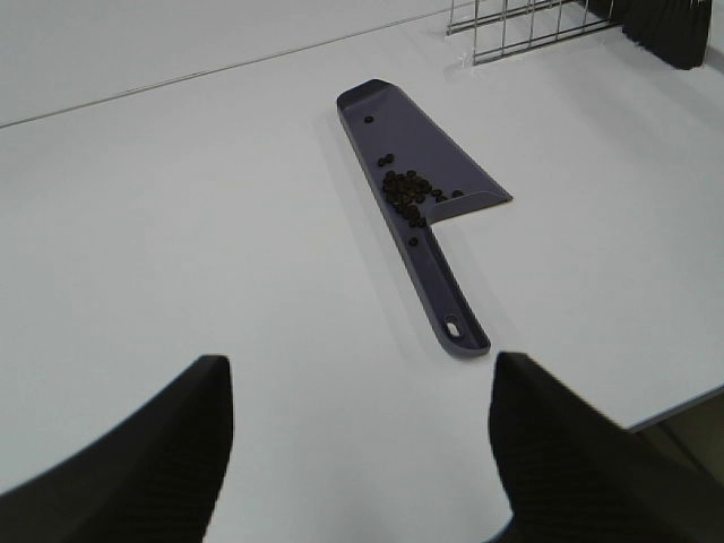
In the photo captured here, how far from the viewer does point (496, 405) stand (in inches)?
4.58

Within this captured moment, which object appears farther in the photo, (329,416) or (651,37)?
(651,37)

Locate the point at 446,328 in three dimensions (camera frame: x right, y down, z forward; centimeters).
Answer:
(6.5, 6.1, 41.7)

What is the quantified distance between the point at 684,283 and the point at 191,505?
1.447 ft

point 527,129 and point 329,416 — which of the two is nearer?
point 329,416

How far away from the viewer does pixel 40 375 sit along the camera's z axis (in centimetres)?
42.8

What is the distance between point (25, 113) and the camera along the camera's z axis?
661 mm

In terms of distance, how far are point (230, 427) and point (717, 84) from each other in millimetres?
662

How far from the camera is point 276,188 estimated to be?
54.5 cm

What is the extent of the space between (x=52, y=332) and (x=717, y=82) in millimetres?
689

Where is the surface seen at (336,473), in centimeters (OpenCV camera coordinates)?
(-1.5, 14.6, 36.2)

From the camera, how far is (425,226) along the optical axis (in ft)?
1.62

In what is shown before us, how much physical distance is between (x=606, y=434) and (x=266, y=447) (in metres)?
0.33

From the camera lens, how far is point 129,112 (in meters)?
0.65

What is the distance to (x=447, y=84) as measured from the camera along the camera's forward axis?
25.07 inches

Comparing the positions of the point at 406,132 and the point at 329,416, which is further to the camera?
the point at 406,132

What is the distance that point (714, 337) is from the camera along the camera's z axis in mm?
404
